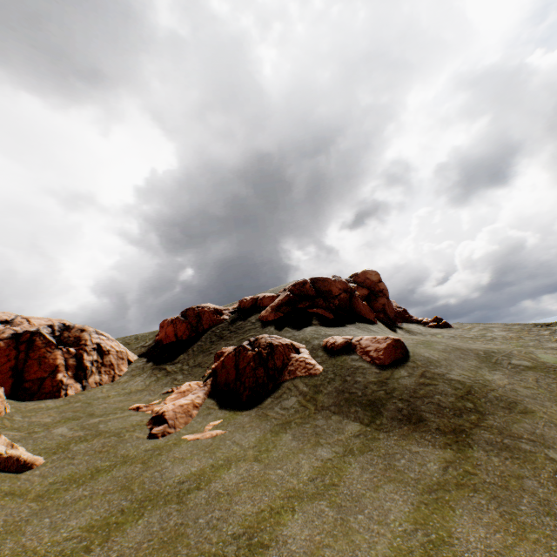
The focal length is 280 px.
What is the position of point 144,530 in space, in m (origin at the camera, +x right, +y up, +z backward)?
(-3.57, -6.73, -7.44)

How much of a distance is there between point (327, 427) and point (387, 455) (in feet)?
9.11

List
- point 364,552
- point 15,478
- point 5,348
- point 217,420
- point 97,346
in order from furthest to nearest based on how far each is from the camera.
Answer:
point 97,346, point 5,348, point 217,420, point 15,478, point 364,552

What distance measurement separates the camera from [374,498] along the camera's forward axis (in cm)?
816

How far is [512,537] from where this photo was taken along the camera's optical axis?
668 centimetres

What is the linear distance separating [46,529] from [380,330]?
78.5ft

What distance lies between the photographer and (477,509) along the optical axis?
297 inches

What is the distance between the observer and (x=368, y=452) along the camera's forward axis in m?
10.3

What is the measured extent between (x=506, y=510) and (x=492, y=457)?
2.12 metres

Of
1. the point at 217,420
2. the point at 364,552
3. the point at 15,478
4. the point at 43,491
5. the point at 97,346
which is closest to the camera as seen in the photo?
the point at 364,552

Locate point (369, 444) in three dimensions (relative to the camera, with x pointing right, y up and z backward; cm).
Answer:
(351, -639, -1073)

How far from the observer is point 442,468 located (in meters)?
9.09

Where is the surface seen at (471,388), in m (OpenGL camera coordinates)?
(8.87, -5.07, -12.82)

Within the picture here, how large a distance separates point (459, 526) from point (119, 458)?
11.6 metres

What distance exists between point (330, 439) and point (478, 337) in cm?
2441

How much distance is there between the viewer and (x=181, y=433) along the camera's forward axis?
13.0 m

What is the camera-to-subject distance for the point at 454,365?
49.5 feet

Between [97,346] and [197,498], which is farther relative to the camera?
[97,346]

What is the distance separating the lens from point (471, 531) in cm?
689

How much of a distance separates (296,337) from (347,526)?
44.9ft

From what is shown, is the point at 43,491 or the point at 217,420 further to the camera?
the point at 217,420

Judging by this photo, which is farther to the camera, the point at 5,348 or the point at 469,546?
the point at 5,348

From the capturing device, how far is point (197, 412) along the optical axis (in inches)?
592
